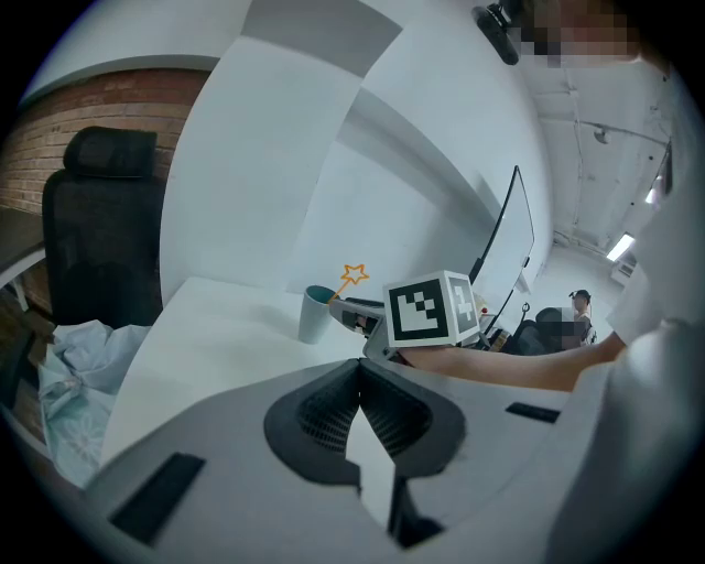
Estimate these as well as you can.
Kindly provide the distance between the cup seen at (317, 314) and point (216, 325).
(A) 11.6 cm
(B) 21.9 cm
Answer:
B
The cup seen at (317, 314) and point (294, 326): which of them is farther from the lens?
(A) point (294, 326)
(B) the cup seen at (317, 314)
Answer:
A
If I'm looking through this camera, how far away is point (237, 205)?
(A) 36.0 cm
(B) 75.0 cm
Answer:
A
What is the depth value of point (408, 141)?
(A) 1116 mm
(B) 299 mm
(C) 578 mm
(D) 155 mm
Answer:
C
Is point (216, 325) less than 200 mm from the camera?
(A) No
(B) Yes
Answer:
A
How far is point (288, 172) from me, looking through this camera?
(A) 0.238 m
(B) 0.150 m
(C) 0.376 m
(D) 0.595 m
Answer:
C
